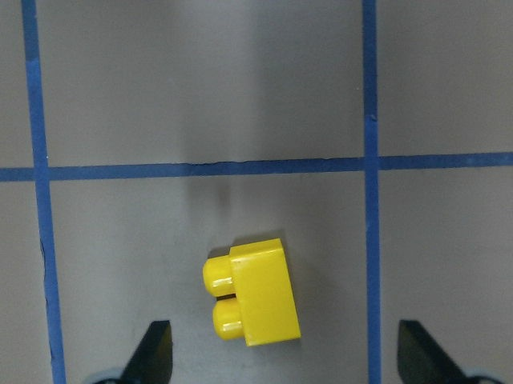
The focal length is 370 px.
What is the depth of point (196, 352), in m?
0.281
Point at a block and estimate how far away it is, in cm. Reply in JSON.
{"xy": [255, 292], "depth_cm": 24.5}
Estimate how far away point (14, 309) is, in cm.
27.5
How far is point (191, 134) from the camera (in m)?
0.266
